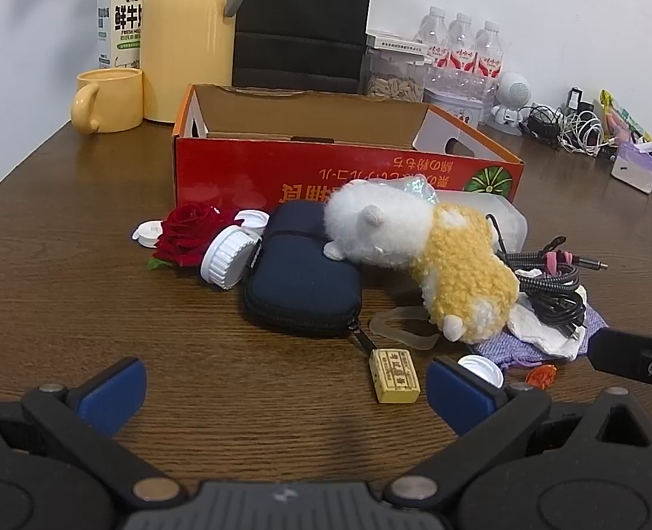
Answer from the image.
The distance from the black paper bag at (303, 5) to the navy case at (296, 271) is 575 mm.
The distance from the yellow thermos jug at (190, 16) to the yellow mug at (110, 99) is 155 mm.
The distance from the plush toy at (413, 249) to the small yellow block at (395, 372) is 81 mm.
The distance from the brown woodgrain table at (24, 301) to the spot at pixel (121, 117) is 372 mm.
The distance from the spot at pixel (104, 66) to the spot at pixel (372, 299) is 603 mm.
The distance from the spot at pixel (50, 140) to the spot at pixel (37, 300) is 355 mm.
